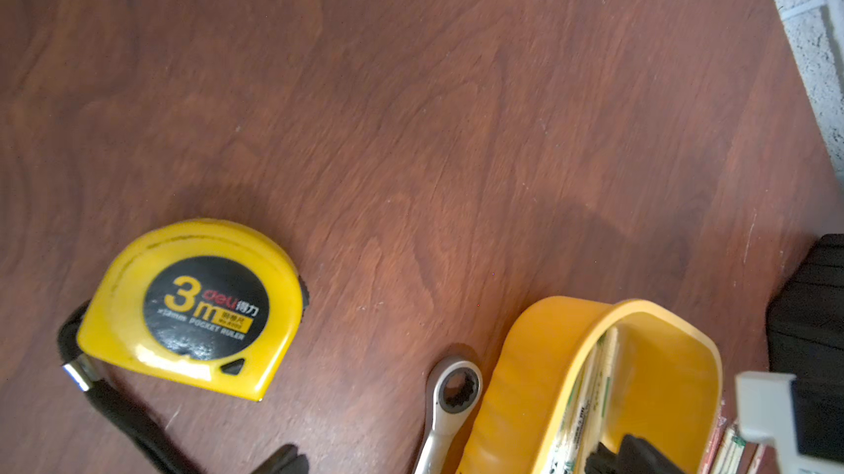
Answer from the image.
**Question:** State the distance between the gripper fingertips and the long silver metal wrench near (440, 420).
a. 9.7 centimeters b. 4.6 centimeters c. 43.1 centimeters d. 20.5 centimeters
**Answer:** a. 9.7 centimeters

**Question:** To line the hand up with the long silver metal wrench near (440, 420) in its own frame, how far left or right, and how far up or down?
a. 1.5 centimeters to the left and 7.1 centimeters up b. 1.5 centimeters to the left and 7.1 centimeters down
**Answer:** b. 1.5 centimeters to the left and 7.1 centimeters down

